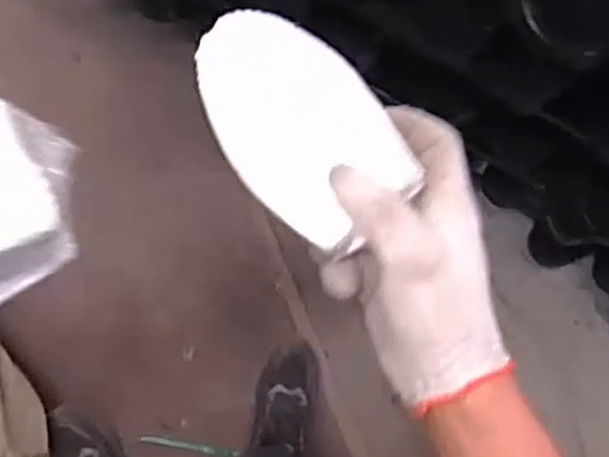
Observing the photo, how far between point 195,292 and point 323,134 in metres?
0.936

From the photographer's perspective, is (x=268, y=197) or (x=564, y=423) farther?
(x=564, y=423)

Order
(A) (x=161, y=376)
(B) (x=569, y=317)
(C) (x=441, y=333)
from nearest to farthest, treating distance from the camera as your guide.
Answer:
(C) (x=441, y=333), (A) (x=161, y=376), (B) (x=569, y=317)

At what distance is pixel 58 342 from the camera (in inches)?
50.50

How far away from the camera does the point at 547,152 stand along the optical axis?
35.65 inches

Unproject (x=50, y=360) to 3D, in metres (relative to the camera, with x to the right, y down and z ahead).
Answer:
(-0.421, 0.218, 1.284)

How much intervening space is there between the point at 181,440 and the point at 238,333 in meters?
0.210

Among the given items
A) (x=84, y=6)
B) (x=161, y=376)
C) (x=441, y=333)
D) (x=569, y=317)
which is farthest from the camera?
(x=569, y=317)

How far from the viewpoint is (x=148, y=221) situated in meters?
1.279

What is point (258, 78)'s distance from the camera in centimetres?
42.4

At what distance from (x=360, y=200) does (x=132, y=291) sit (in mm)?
968

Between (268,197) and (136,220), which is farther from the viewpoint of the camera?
(136,220)

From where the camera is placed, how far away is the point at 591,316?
1.480 m

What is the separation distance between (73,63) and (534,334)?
983mm

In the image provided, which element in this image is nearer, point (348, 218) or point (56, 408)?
point (348, 218)

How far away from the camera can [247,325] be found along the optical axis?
4.307 feet

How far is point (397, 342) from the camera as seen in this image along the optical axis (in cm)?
40.7

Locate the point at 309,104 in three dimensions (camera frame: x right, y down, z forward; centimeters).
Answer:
(0.3, -6.7, 41.6)

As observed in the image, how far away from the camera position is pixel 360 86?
16.27 inches

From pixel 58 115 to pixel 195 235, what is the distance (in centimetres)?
30.1

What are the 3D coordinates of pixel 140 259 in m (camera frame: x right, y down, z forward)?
(-0.274, 0.052, 1.294)

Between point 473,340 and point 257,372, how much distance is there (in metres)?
0.959

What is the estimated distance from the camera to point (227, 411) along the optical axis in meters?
1.328
